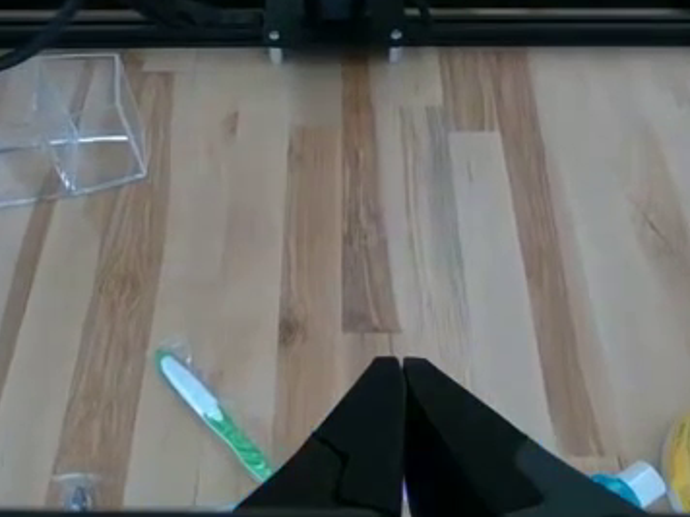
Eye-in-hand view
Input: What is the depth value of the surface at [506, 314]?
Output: ~0.435 m
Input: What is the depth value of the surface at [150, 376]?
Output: ~0.408 m
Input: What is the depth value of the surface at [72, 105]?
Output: ~0.537 m
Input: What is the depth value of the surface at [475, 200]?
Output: ~0.487 m
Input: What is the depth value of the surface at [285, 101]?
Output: ~0.541 m
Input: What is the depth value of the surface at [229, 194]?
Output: ~0.489 m
